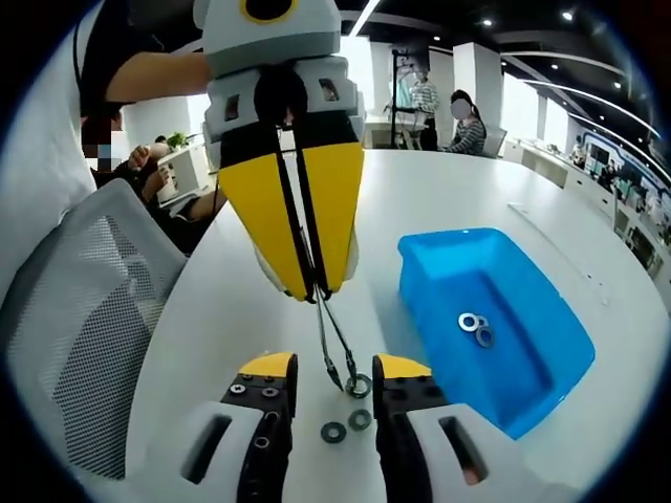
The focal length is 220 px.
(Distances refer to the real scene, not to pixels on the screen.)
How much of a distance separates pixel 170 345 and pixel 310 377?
137 mm

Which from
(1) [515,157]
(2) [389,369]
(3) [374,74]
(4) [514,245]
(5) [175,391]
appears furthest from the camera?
(3) [374,74]

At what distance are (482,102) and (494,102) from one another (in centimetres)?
32.2

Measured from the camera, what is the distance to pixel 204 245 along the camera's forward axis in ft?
0.913

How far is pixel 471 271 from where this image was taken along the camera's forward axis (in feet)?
0.663

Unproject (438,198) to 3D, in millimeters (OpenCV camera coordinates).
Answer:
(184, -103, 362)

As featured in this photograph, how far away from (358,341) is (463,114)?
7.072ft

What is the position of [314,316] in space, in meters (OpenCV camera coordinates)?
(-0.019, 0.052, 0.181)

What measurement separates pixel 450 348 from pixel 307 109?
142 mm

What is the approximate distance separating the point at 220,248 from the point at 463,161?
0.734 m

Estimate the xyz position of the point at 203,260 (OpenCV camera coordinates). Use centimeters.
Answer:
(-17.2, 0.6, 25.1)

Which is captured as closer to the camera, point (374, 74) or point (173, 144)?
point (173, 144)

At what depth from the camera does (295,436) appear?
10.3cm

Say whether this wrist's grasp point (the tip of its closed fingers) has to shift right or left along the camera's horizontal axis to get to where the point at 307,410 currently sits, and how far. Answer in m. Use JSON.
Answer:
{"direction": "left", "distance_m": 0.023}

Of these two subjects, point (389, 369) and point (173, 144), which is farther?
point (173, 144)

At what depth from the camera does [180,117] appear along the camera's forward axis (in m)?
2.930

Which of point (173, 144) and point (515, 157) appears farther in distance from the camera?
point (173, 144)

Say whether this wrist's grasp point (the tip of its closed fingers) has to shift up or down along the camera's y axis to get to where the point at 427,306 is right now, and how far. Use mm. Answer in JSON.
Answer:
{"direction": "up", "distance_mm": 27}

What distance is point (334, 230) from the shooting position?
0.060 meters

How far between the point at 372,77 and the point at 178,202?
4056 millimetres

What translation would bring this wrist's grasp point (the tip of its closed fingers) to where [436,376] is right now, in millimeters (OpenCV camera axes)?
(66, 23, 1)

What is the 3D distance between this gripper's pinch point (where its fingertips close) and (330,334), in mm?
42

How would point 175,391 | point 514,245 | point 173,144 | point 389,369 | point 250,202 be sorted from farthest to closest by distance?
point 173,144 → point 514,245 → point 175,391 → point 389,369 → point 250,202

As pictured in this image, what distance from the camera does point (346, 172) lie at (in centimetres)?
6.5

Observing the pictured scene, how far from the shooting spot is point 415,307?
0.160 m

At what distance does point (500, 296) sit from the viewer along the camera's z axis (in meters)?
0.175

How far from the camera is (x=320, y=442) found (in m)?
0.100
